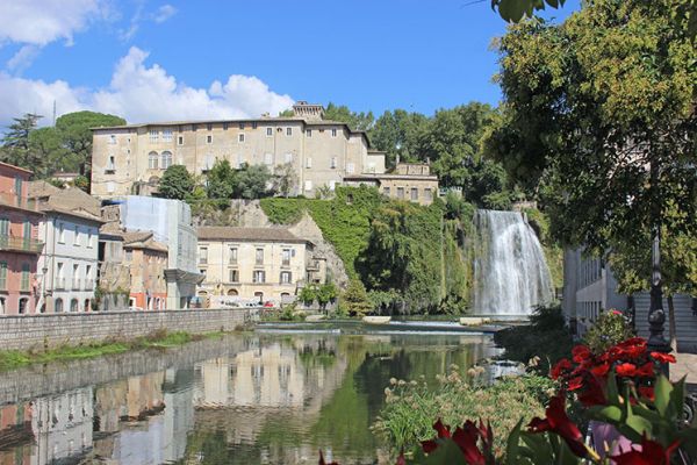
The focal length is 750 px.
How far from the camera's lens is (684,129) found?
10.1 meters

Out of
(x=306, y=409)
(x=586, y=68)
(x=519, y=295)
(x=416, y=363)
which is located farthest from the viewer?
(x=519, y=295)

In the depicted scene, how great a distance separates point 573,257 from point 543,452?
4059 centimetres

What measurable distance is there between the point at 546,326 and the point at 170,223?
111 ft

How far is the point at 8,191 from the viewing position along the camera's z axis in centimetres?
3672

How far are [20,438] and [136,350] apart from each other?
64.2 ft

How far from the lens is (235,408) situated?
20.1 meters

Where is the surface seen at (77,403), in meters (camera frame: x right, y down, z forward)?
(-7.46, 4.71, 20.72)

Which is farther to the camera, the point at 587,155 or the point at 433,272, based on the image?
the point at 433,272

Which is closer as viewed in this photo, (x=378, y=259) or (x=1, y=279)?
(x=1, y=279)

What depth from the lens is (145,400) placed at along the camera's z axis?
71.5 feet

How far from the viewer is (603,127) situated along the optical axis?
1013 cm

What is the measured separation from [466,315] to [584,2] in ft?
193

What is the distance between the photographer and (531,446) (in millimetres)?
2506

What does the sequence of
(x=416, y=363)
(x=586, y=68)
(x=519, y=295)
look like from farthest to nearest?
(x=519, y=295) > (x=416, y=363) > (x=586, y=68)

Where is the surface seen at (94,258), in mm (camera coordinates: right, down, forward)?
(-15653, 1612, 46438)

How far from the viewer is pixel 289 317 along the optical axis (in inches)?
2504

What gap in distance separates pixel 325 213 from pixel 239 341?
33.3 meters

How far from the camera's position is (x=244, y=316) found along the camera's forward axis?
5556 centimetres

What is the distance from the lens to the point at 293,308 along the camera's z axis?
6525 cm

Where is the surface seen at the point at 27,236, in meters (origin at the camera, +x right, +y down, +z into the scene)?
(-16.21, 0.21, 38.00)

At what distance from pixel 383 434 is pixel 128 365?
18.2 m

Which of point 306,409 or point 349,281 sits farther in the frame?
point 349,281
